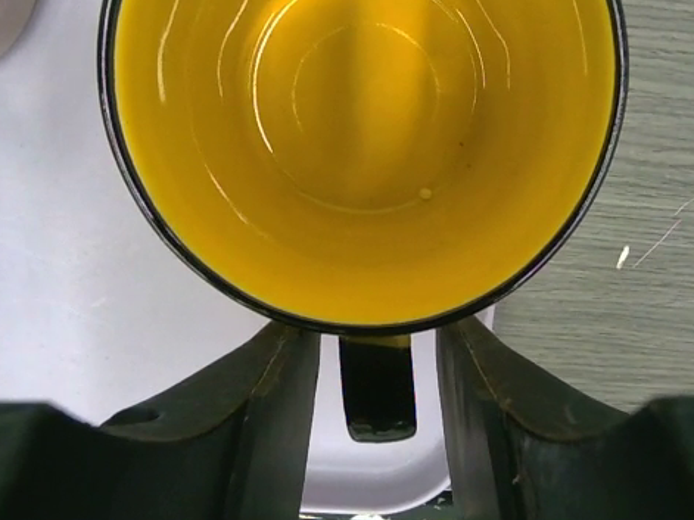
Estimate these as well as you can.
**How far back from the lens is the spot at <74, 127>, in centimetres? Round it. Just the number.**
18

**distance from camera to the spot at <613, 24>, in centimetres? Round it. Just the number.**
10

**Give me the range from the camera to the spot at <96, 267>. Report lengths in centimetres. Round it. Just the number.**
20

**I need the depth offset of the spot at <646, 40> relative to the spot at <464, 96>, please. Report lengths in centimetres. Round it. Just the number.**
3

